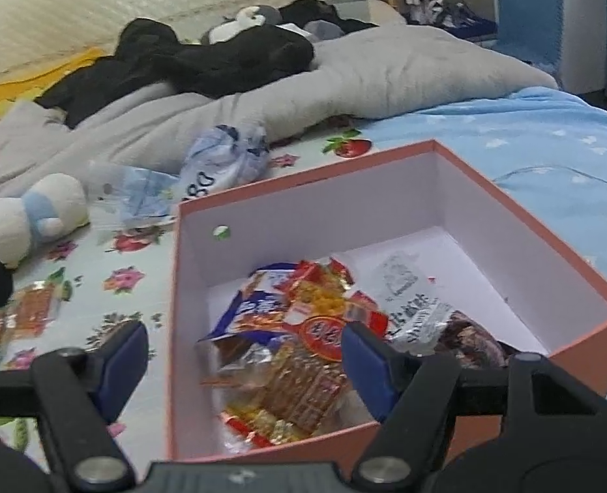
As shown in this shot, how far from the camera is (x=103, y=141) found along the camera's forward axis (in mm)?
823

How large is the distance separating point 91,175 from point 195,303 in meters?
0.385

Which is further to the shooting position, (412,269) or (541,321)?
(412,269)

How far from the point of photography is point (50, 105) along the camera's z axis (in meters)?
1.200

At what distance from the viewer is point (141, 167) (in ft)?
2.606

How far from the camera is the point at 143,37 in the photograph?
1.178 meters

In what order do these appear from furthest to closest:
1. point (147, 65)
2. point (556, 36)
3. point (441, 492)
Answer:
point (556, 36)
point (147, 65)
point (441, 492)

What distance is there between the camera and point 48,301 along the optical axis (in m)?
0.581

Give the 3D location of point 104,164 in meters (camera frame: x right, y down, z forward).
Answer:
(-0.326, -0.135, 0.740)

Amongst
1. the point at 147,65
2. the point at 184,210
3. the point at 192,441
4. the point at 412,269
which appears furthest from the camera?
the point at 147,65

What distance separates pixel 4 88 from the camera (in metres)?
1.692

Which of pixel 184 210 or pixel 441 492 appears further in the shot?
pixel 184 210

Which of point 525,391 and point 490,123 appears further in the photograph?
point 490,123

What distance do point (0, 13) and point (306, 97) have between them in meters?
1.707

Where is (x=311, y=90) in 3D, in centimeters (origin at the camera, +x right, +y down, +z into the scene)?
(2.0, -29.1, 87.5)

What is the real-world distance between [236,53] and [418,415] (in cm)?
106.6

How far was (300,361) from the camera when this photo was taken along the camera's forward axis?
386 millimetres

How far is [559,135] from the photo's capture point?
28.99 inches

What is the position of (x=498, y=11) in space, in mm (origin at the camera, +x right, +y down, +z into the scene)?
(833, -942, 1708)

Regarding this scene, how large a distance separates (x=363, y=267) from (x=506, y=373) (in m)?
0.465

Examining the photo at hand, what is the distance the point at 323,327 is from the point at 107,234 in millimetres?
466

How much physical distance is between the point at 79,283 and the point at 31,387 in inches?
23.50

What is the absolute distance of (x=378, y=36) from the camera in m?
1.171
